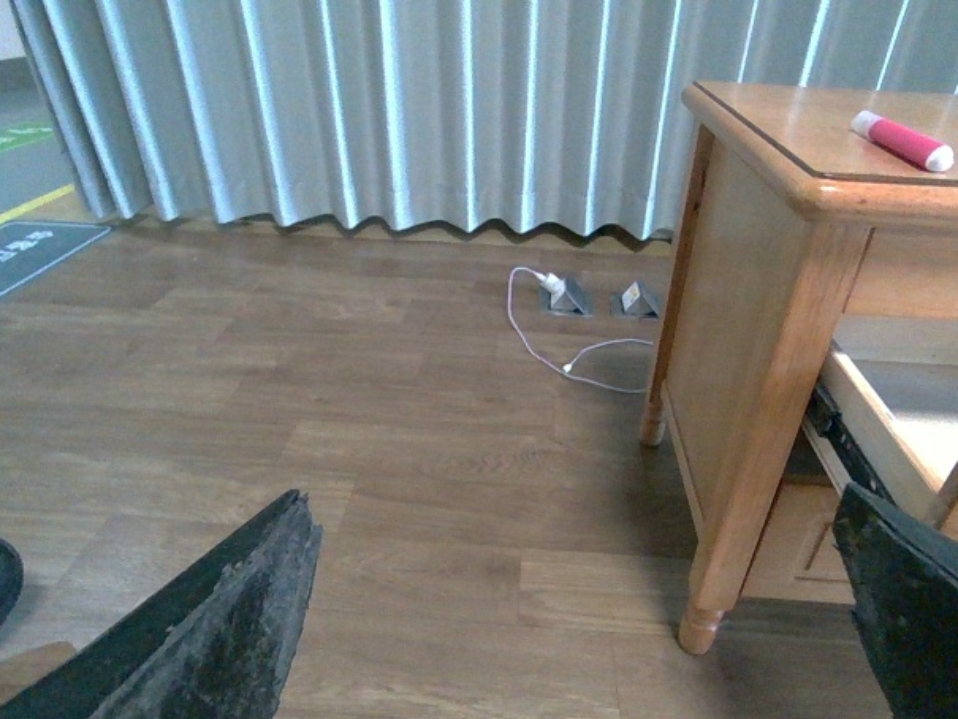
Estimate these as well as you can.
**Question:** How far ahead, along the approach direction, is the pink marker from the gripper fingers?
A. 21.6 centimeters B. 33.2 centimeters
**Answer:** B

**Question:** Measure the sideways offset of the pink marker from the jaws.
A. left 25.5 centimeters B. right 25.5 centimeters
**Answer:** B

